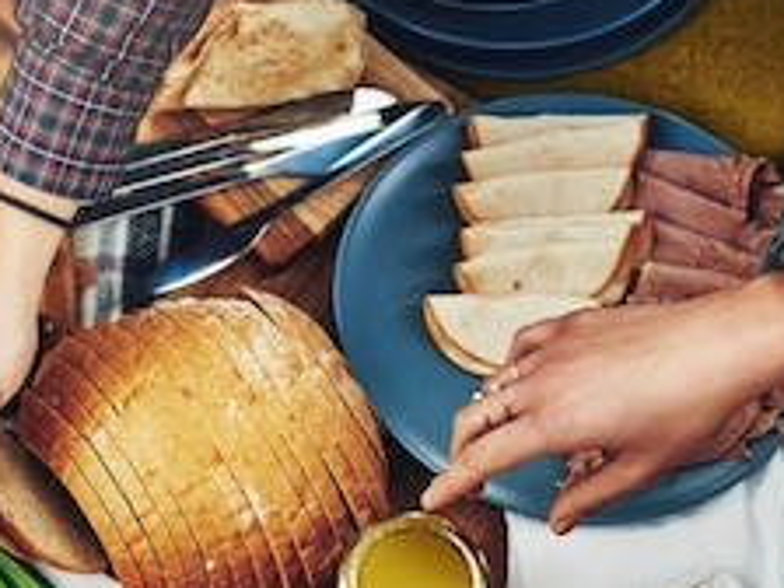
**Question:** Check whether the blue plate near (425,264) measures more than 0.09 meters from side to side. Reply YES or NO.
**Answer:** YES

